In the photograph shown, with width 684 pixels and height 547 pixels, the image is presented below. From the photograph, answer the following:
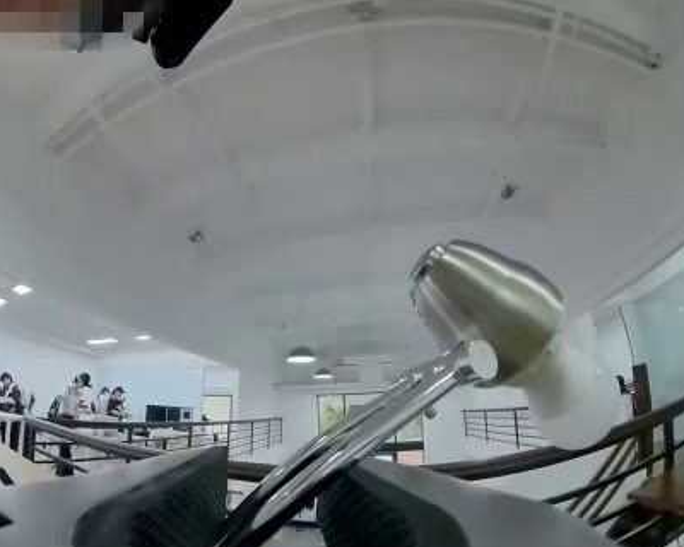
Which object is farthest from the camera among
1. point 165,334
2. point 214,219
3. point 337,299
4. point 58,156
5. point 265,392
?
point 265,392

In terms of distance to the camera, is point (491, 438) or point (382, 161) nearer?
point (382, 161)

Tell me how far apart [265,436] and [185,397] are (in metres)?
2.538

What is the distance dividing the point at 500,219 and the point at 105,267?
19.897 ft

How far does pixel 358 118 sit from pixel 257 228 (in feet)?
6.440

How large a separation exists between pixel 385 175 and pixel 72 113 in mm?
3280

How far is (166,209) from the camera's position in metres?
2.849

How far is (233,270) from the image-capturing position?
14.241 ft

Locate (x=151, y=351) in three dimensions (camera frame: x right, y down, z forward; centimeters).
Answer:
(-538.7, 211.0, 580.5)

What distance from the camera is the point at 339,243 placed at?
4.178 metres

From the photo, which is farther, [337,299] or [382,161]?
[337,299]

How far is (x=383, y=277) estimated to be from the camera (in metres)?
5.133

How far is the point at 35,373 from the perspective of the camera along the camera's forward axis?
3.492 m

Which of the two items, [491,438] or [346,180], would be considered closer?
[346,180]

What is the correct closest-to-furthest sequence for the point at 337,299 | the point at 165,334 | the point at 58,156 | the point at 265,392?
the point at 58,156 < the point at 165,334 < the point at 337,299 < the point at 265,392

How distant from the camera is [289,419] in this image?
276.96 inches

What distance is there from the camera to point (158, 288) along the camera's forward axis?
12.302 ft

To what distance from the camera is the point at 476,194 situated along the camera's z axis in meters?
3.540

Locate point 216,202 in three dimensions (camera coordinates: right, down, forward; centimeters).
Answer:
(-154.2, -96.0, 303.4)

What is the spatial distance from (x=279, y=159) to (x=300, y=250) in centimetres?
169.8

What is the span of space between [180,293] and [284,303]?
2.212m

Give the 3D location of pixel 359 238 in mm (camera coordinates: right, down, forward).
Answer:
(283, -543, 4144)

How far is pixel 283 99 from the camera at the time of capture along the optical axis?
2.174 metres
